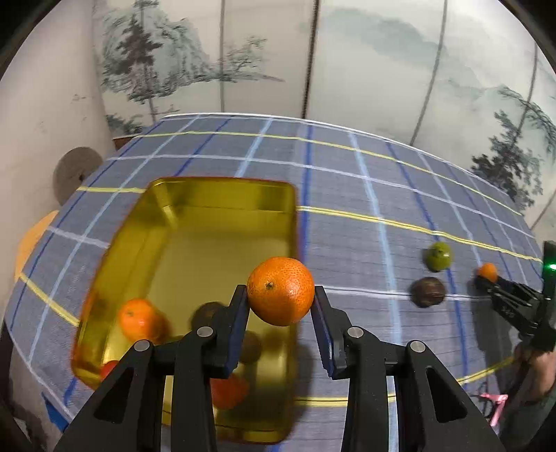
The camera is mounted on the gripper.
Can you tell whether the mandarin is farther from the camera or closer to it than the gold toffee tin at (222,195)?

closer

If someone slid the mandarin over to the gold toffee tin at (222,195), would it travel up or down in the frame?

up

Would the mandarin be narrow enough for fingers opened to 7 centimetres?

yes

